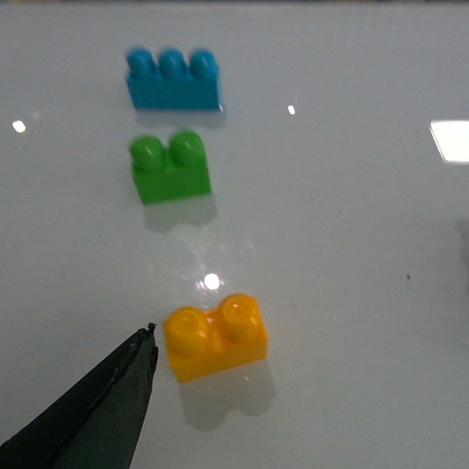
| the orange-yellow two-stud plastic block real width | 2.3 inches. |
